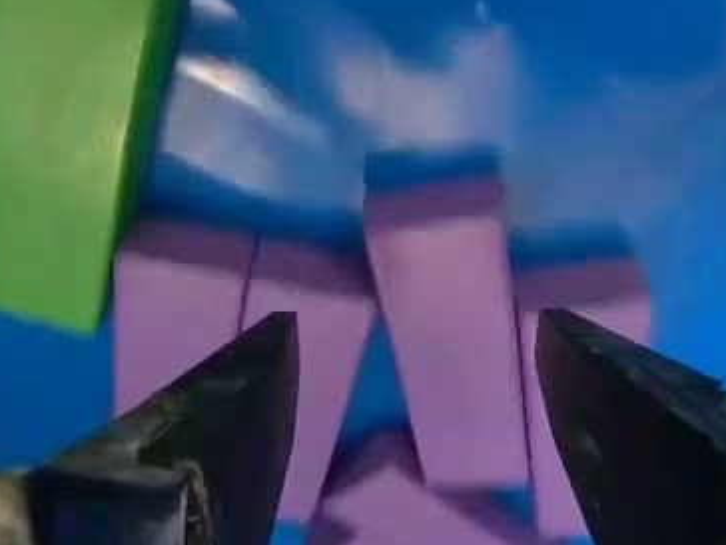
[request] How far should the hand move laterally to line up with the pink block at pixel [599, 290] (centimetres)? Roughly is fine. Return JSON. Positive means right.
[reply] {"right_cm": 4}
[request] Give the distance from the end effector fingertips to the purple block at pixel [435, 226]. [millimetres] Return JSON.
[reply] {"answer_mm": 24}
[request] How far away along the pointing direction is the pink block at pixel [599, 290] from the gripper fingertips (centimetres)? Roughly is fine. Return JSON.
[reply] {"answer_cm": 2}
